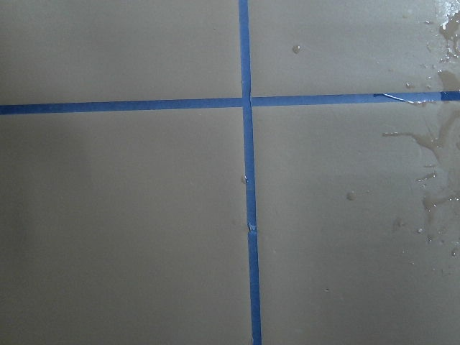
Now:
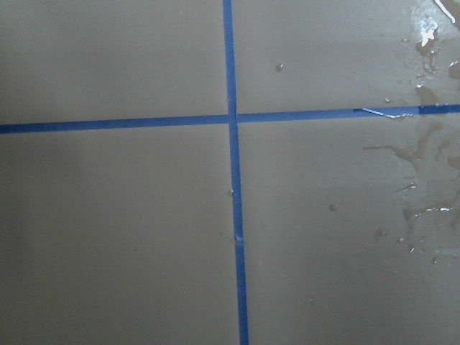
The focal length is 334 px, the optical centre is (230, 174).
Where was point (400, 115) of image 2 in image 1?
[422, 101]
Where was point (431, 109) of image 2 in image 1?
[454, 95]
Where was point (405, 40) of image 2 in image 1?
[428, 22]
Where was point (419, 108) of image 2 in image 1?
[441, 94]
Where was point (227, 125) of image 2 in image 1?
[241, 108]
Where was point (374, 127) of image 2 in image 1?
[395, 113]
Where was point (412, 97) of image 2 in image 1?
[435, 82]
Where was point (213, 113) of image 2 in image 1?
[226, 96]
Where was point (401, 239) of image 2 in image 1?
[420, 230]
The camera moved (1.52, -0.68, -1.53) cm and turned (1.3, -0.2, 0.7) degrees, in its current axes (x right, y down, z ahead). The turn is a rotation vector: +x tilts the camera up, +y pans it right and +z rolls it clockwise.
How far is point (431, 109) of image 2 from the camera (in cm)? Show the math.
Match in image 1: (454, 95)
Lens distortion: small
With the camera's turn undone = (454, 95) rotated by (-1.3, 0.2, -0.7) degrees = (454, 100)
Disparity in x = 454 - 431 = 23 px
Pixels from centre = 454 - 230 = 224 px
Depth = (focal length * move right - pixels from centre * move ahead) / disparity = (334 * 1.52 - 224 * (-1.53)) / 23 = (507.68 - (-342.72)) / 23 = 850.4 / 23 = 37.0 cm
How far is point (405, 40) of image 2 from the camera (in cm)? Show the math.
Match in image 1: (428, 22)
Lens distortion: small
With the camera's turn undone = (428, 22) rotated by (-1.3, 0.2, -0.7) degrees = (426, 28)
Disparity in x = 426 - 405 = 21 px
Pixels from centre = 426 - 230 = 196 px
Depth = (focal length * move right - pixels from centre * move ahead) / disparity = (334 * 1.52 - 196 * (-1.53)) / 21 = (507.68 - (-299.88)) / 21 = 807.56 / 21 = 38.5 cm
